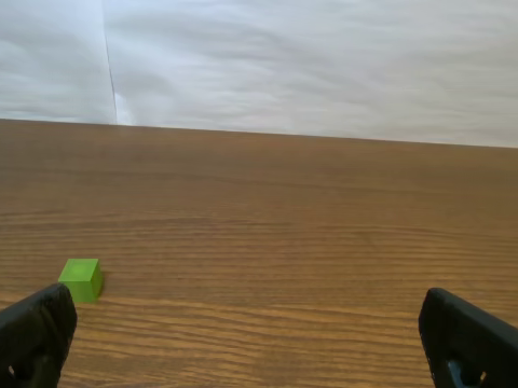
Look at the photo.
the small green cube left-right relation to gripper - left
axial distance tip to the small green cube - 0.150 m
